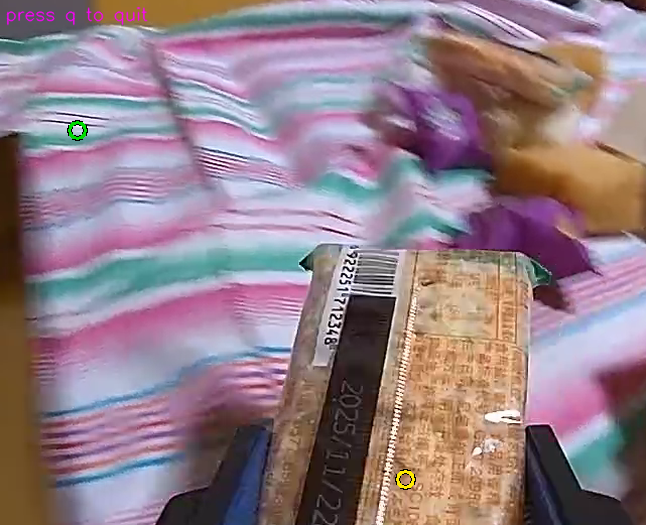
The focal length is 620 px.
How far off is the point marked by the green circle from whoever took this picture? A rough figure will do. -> About 0.36 m
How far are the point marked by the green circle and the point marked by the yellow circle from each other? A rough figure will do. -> About 0.34 m
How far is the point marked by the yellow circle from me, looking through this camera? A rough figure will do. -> About 0.10 m
